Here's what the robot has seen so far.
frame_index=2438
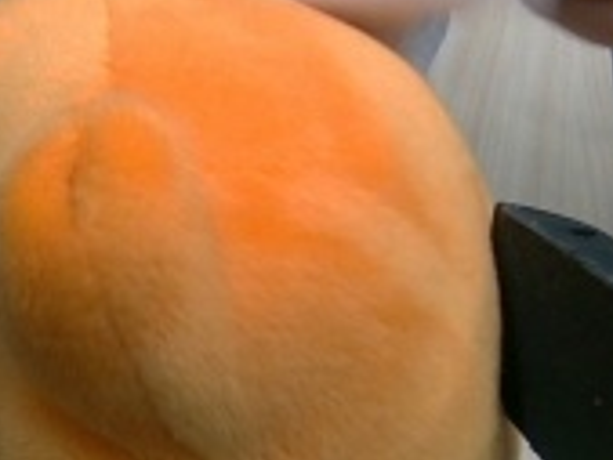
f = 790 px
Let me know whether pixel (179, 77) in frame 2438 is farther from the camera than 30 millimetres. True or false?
True.
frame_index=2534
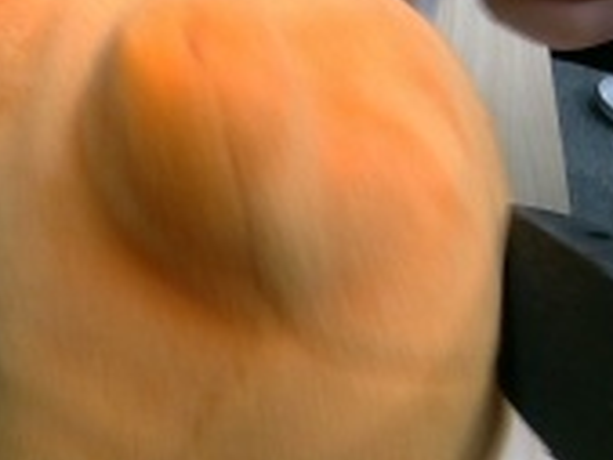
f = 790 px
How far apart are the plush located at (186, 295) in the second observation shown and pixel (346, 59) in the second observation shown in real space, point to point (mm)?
29
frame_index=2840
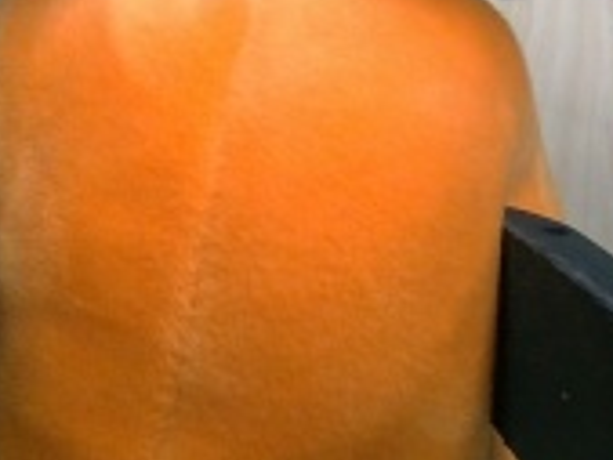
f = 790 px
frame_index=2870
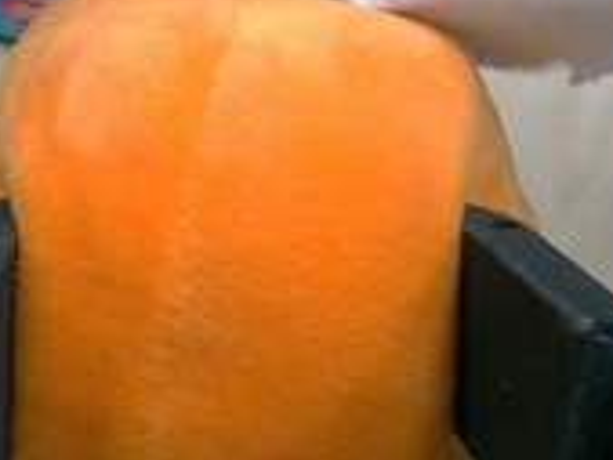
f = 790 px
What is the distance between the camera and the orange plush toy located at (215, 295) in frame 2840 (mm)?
76
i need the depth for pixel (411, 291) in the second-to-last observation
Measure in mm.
81
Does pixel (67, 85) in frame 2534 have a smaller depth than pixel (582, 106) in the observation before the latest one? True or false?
True.
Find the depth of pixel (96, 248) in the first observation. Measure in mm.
69
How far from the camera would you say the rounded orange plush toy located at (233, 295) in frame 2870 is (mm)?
83
